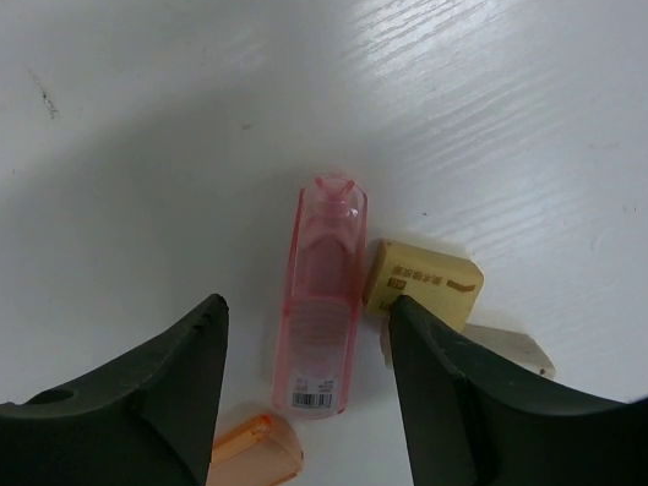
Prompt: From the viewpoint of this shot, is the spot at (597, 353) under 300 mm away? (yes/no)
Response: Yes.

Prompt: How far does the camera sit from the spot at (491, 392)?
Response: 73 mm.

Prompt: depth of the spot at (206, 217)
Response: 148 mm.

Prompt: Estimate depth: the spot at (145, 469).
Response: 76 mm.

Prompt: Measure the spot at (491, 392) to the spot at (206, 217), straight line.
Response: 101 mm.

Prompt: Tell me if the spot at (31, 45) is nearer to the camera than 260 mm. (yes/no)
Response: Yes.

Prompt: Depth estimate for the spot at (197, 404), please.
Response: 109 mm.

